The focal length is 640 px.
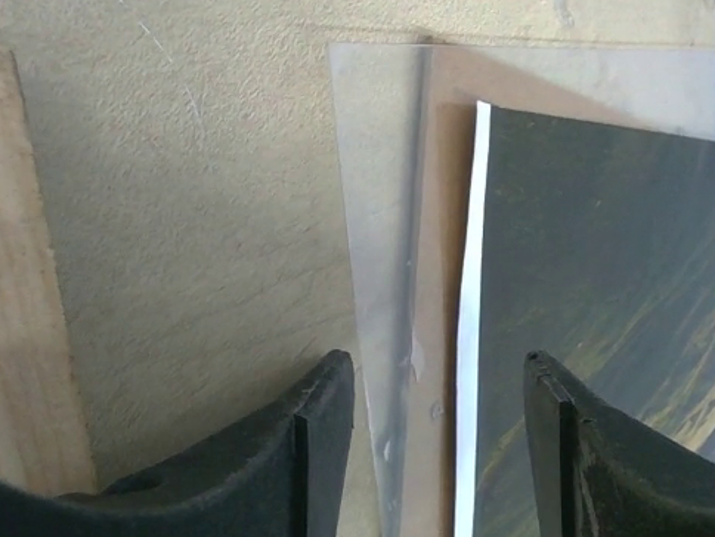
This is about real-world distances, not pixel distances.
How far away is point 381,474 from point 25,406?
100 millimetres

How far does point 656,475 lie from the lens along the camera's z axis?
0.07 meters

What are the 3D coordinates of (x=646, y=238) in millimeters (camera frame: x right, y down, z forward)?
(129, -13, 273)

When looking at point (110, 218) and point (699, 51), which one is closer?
point (110, 218)

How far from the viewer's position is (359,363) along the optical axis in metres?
0.16

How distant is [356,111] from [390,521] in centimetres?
10.8

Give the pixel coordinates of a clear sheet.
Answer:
[381, 228]

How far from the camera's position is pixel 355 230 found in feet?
0.51

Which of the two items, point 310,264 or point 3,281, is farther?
point 310,264

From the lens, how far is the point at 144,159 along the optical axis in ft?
0.39

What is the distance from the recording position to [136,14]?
115 mm

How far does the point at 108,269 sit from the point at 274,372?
1.65 inches

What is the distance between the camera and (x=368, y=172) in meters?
0.16

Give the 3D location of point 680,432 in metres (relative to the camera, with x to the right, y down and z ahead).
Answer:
(0.179, 0.091, 0.332)

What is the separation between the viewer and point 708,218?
12.82 inches

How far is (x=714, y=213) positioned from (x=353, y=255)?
0.26 m

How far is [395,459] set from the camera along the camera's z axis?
0.563 feet

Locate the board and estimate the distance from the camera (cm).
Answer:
[443, 198], 17.6 cm

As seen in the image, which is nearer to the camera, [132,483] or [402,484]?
[132,483]
